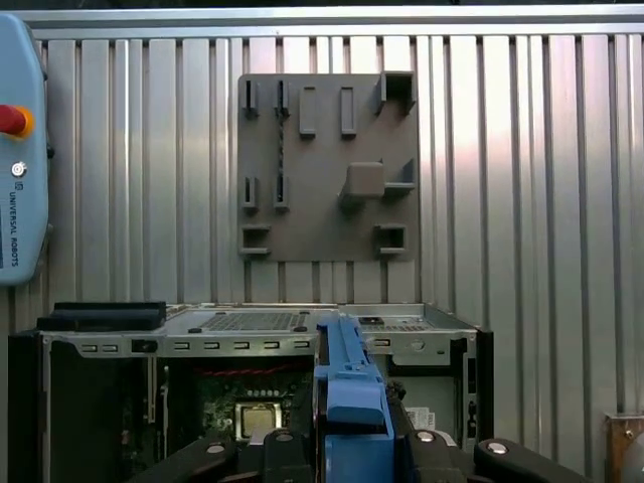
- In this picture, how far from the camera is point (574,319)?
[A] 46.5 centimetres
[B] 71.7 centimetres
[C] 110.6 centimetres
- [A]
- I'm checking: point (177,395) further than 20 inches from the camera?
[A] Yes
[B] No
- [B]
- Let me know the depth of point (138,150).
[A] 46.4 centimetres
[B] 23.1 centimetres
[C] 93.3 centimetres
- [A]
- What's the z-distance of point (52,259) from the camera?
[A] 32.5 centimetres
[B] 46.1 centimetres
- [B]
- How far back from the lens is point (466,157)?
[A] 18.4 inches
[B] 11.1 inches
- [A]
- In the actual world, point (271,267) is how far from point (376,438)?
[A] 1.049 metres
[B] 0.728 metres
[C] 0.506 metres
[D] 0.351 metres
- [D]
